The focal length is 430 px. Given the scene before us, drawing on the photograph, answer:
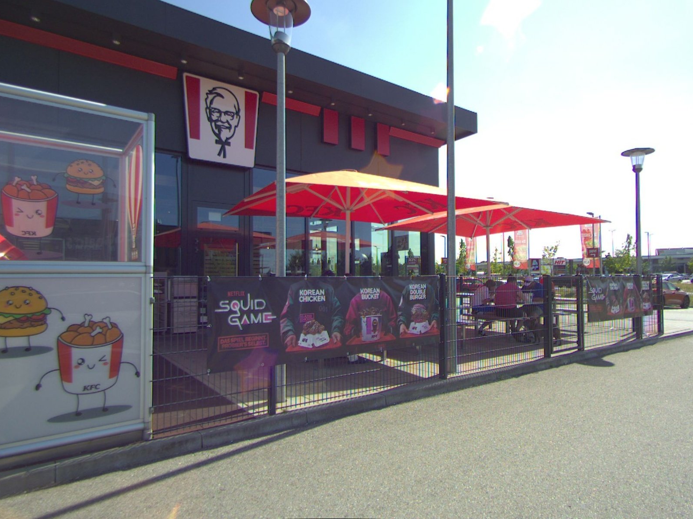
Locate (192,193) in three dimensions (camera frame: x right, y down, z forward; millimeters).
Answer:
(-3738, -1546, 10263)

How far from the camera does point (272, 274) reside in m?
4.43

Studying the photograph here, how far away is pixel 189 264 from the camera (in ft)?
33.4

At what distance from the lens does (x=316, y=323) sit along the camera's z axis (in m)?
4.30

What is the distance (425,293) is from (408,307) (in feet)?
1.11

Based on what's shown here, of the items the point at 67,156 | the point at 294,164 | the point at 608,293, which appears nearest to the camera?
the point at 67,156

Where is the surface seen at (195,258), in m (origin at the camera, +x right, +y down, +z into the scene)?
(-3.65, -0.02, 10.24)

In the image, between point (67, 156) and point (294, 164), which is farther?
point (294, 164)

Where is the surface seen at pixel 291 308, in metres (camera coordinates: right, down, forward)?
(-0.54, 0.46, 4.12)

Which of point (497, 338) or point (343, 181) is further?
point (497, 338)

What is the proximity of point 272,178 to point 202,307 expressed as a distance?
1545 millimetres

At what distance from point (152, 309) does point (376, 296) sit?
6.77 m

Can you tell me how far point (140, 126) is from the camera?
133 inches

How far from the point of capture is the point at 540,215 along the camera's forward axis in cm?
1107

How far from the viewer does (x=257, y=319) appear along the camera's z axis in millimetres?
3927

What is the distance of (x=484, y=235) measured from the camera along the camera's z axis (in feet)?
35.0

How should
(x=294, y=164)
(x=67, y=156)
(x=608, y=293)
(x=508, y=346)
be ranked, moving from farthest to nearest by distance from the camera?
1. (x=294, y=164)
2. (x=608, y=293)
3. (x=508, y=346)
4. (x=67, y=156)

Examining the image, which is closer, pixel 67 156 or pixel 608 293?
pixel 67 156

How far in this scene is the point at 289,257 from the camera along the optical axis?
64218 mm

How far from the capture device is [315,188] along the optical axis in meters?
8.62

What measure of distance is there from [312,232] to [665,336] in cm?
1047

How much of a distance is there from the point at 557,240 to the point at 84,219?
40378mm

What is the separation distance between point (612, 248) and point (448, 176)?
6893 centimetres
